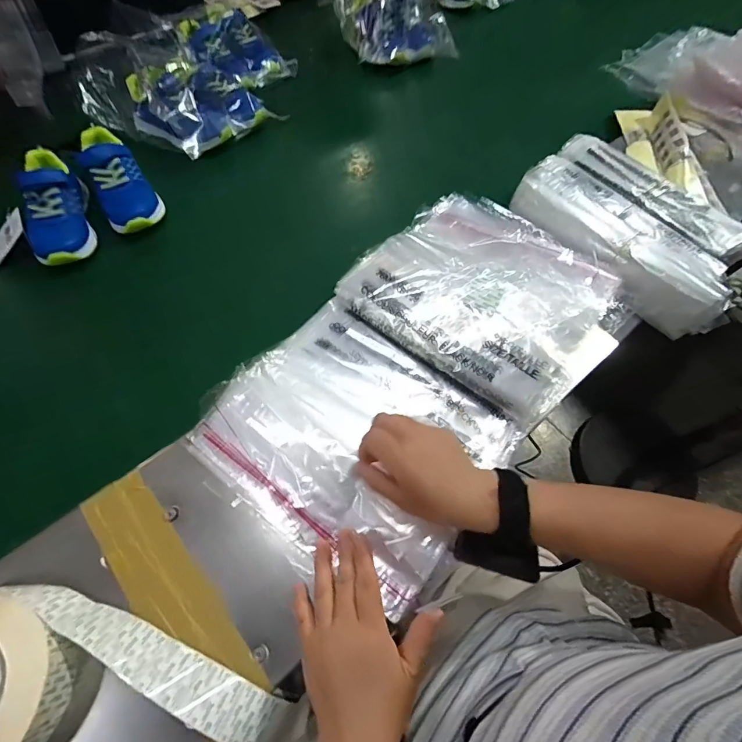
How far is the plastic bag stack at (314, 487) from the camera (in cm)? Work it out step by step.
Opposite edges: (219, 392), (451, 555)
Physical size across the view ~ 29.9 cm
Apparent size = sqrt((451 - 219)**2 + (555 - 392)**2) = 284 px
Focal length ~ 400 px
Distance = focal length * physical size / apparent size = 400 * 29.9 / 284 = 42.1 cm
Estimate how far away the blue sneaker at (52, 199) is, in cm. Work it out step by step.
Opposite edges: (43, 148), (67, 264)
Physical size across the view ~ 16.3 cm
Apparent size = sqrt((67 - 43)**2 + (264 - 148)**2) = 118 px
Distance = focal length * physical size / apparent size = 400 * 16.3 / 118 = 55.3 cm
